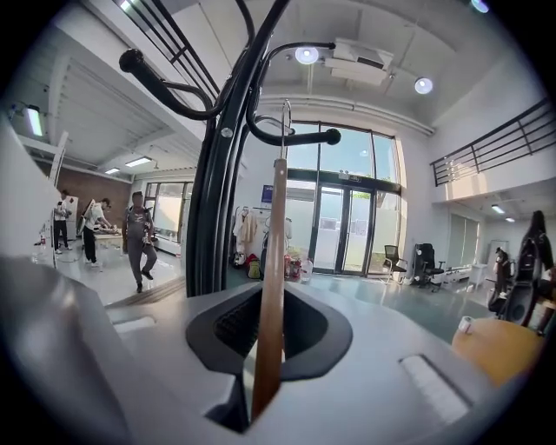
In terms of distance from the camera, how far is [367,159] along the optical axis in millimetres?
2851

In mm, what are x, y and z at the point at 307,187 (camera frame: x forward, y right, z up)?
(3030, 698, 729)

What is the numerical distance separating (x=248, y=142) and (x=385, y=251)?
4364mm

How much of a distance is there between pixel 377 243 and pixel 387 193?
1.308 metres

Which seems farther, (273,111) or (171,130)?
(273,111)

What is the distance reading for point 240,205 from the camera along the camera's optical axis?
3.004m

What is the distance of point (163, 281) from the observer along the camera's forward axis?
5.882ft

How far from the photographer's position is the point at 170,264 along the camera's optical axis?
100.50 inches

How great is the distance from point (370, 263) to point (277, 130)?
409.0cm

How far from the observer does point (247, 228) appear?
2621 mm

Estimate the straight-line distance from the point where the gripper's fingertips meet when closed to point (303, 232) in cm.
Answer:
293.4

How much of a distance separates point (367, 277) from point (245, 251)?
297.0 cm

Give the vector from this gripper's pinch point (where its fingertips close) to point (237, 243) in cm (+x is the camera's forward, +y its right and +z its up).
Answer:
(253.1, -82.6, -48.4)

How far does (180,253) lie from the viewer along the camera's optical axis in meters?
3.158

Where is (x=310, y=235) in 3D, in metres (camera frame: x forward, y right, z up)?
(2.938, 0.753, -0.412)

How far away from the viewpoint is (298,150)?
3122mm

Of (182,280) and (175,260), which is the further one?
(175,260)

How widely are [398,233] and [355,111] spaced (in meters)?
3.310

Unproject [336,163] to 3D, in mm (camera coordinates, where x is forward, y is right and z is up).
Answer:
(2951, 1455, 1337)

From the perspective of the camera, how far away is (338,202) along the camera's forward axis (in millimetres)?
2909

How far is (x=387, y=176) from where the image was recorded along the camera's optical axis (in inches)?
108.96

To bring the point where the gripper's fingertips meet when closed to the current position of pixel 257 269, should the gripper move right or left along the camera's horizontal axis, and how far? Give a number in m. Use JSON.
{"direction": "left", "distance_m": 0.375}

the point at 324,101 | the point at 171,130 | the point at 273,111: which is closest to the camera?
the point at 171,130

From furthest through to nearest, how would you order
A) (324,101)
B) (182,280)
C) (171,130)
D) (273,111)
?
(273,111) > (324,101) > (182,280) > (171,130)

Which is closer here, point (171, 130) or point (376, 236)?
point (171, 130)

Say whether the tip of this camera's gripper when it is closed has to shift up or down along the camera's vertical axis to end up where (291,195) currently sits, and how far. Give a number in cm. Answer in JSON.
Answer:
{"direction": "up", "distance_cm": 57.6}

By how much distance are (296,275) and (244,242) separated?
1.303m
